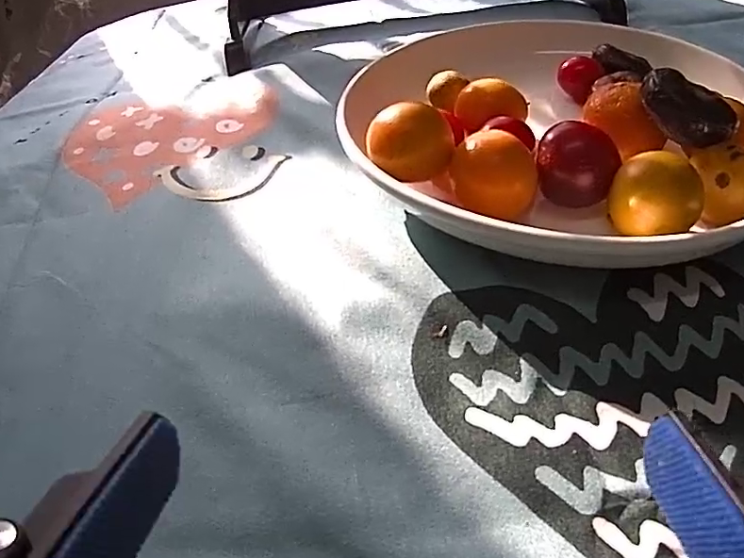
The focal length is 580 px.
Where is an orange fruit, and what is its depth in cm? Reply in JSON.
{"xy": [411, 143], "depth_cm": 24.3}
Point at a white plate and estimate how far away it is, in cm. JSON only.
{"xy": [521, 54], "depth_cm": 38.1}
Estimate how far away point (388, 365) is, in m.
0.208
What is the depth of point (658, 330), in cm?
21.0
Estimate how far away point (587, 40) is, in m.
0.383
